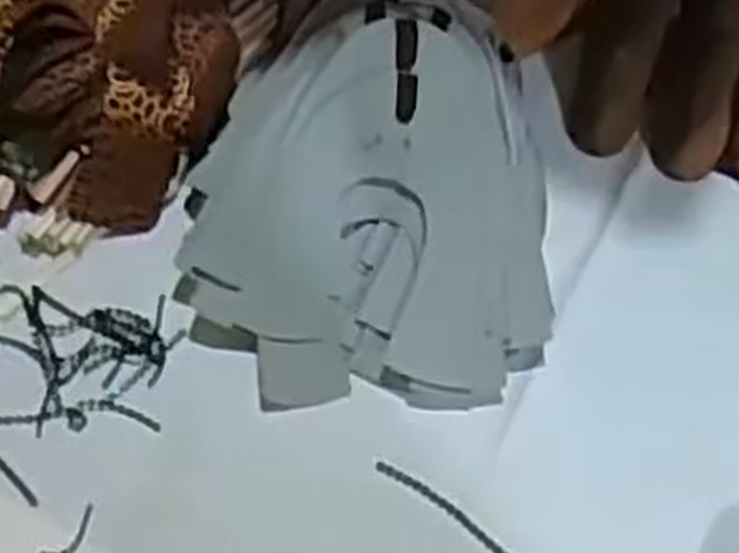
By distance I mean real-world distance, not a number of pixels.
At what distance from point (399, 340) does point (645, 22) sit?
0.261m

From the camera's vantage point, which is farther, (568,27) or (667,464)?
(568,27)

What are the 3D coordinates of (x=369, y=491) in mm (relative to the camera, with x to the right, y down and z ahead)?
(0, 117, 661)

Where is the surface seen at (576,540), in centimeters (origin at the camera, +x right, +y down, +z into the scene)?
(11.0, 14.1, 64.5)

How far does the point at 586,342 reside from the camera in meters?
0.694

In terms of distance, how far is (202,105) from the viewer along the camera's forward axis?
0.728 metres

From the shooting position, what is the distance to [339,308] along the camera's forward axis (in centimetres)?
69.8

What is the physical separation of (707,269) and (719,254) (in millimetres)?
13

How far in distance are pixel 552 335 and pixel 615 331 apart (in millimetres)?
37

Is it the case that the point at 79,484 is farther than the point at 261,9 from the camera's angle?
No

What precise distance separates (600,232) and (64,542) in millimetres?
352

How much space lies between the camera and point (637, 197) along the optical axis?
739 mm

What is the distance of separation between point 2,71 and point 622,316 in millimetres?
380

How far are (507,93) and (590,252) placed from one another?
105 millimetres

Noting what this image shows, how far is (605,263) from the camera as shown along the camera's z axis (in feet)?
2.355

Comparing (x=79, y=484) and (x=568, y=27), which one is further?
(x=568, y=27)

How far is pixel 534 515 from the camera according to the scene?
0.651 meters

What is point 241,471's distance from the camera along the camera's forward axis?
664 mm

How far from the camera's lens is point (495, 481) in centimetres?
66.0

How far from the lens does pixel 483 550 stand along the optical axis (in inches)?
25.35

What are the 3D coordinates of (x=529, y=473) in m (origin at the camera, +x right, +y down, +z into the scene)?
(0.087, 0.107, 0.661)
